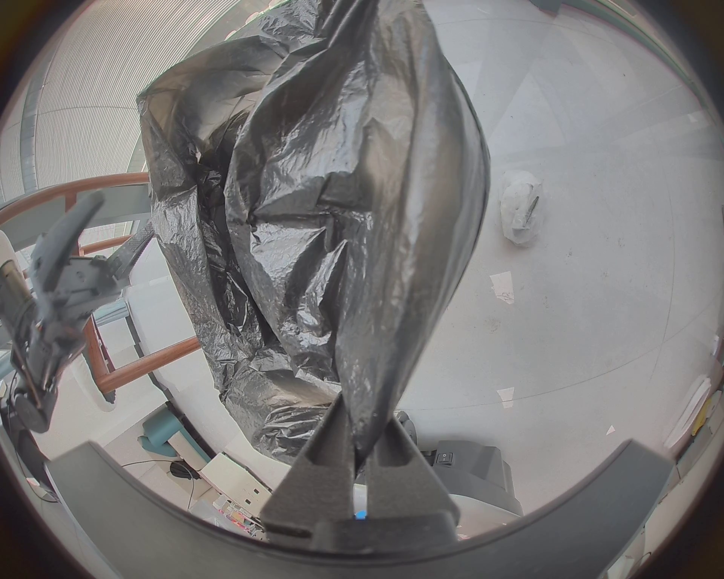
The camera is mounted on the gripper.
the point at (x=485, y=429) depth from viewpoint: 36.2 cm
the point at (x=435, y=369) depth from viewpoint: 36.2 cm
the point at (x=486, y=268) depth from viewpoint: 28.7 cm
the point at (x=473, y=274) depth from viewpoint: 29.7 cm
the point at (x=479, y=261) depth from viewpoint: 28.8 cm
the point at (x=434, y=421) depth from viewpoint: 39.6 cm
